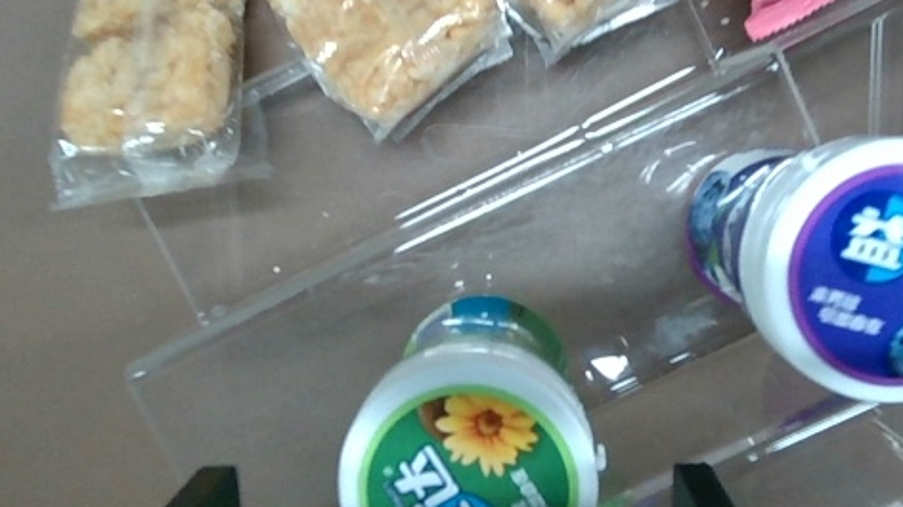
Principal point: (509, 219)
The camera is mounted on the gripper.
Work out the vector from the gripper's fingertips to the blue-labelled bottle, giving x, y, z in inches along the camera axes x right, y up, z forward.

(3.3, 1.7, -0.3)

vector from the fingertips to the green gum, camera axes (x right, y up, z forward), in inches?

(0.1, 0.0, -0.2)

